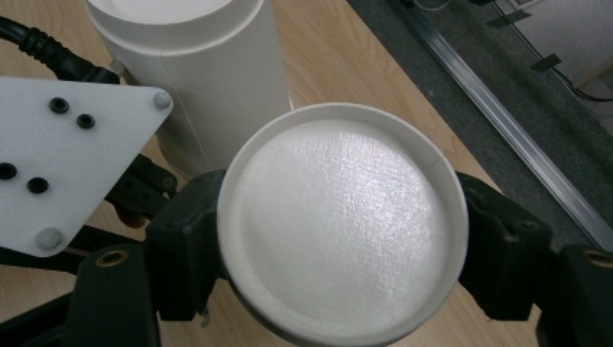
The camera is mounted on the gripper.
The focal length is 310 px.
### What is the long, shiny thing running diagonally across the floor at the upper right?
A metal strip

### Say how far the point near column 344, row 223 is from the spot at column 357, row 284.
About 1.5 centimeters.

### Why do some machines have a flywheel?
A flywheel stores energy as it spins, which helps keep the machine's speed steady.

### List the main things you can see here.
Two round pale containers or lidded objects, black gripper fingers, a light plate with screws, a black cable, a wood-grain table, grey floor, a metal strip

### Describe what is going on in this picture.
A black gripper is holding a round, pale object above a wood-grain surface. Another pale, cylindrical object stands behind it, next to a light-coloured plate with dark screws and a black cable. A dark grey floor with a metal strip runs along the right side.

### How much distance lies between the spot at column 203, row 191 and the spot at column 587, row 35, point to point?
They're about 189.4 centimeters apart.

